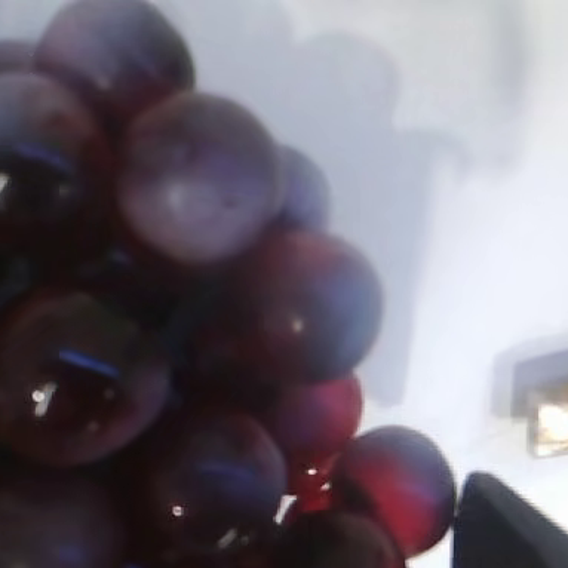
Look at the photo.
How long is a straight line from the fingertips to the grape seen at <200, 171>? 69 mm
